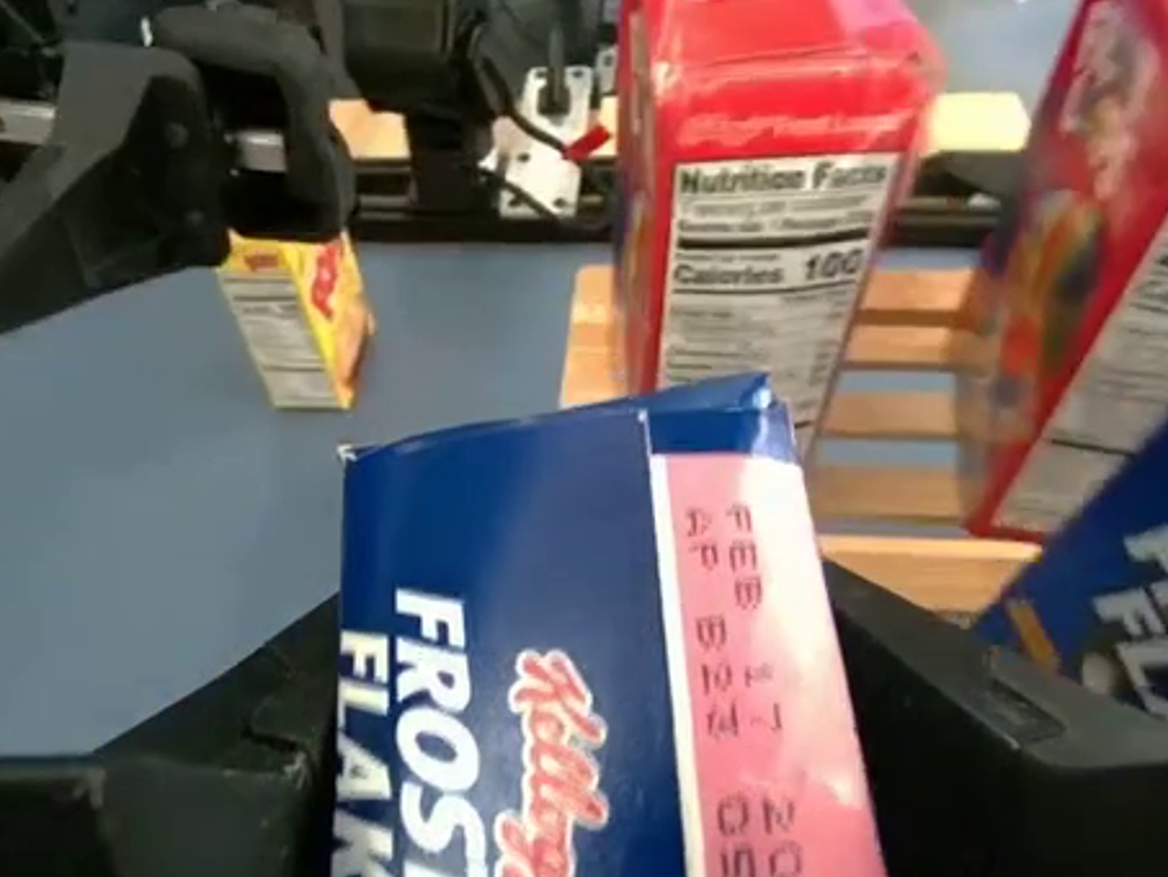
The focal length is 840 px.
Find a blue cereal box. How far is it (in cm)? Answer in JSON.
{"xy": [602, 757], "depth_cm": 5.5}
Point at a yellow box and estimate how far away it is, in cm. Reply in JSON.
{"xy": [292, 282], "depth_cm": 40.6}
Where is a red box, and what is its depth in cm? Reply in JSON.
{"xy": [772, 73], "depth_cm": 12.4}
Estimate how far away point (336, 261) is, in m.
0.452
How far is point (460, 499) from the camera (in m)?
0.068
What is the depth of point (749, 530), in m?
0.062
